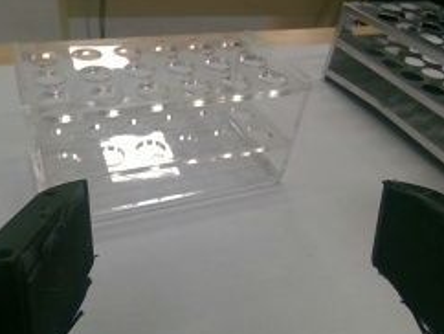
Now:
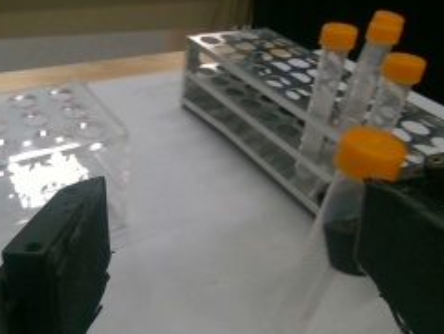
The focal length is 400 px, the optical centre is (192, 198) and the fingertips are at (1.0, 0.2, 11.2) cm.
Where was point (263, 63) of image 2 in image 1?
[431, 33]
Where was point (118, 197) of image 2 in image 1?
[281, 151]
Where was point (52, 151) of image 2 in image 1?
[234, 94]
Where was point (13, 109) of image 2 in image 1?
[195, 54]
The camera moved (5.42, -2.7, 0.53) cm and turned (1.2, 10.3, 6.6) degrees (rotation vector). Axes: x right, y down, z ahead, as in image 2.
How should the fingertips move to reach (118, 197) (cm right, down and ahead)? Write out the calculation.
Match in image 1: (281, 151)
Lens distortion: small
Corrected for the turn = (281, 151) rotated by (-1.2, -10.3, -6.6) degrees = (202, 155)
Shift in x = 202 - 118 = 84 px
Pixels from centre = 202 - 192 = 10 px
Depth = (focal length * move right - pixels from centre * move ahead) / shift = (400 * 5.42 - 10 * 0.53) / 84 = (2168 - 5.3) / 84 = 2162.7 / 84 = 25.7 cm
Right of the camera = (x - centre x) * depth / focal length = (118 - 192) * 25.7 / 400 = -4.8 cm
Down from the camera = (y - centre y) * depth / focal length = (197 - 198) * 25.7 / 400 = -0.1 cm
From the fingertips = (right, down, depth) - fingertips = (-4.8, -0.1, 25.7) - (1.0, 0.2, 11.2) = (-5.8, -0.3, 14.5) cm
Would the fingertips close on that exact spot? no
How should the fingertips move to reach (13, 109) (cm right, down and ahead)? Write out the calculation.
Match in image 1: (195, 54)
Lens distortion: small
Corrected for the turn = (195, 54) rotated by (-1.2, -10.3, -6.6) degrees = (106, 66)
Shift in x = 106 - 13 = 93 px
Pixels from centre = 106 - 192 = -86 px
Depth = (focal length * move right - pixels from centre * move ahead) / shift = (400 * 5.42 - (-86) * 0.53) / 93 = (2168 - (-45.58)) / 93 = 2213.58 / 93 = 23.8 cm
Right of the camera = (x - centre x) * depth / focal length = (13 - 192) * 23.8 / 400 = -10.7 cm
Down from the camera = (y - centre y) * depth / focal length = (109 - 198) * 23.8 / 400 = -5.3 cm
From the fingertips = (right, down, depth) - fingertips = (-10.7, -5.3, 23.8) - (1.0, 0.2, 11.2) = (-11.7, -5.5, 12.6) cm
Would the fingertips close on that exact spot? no
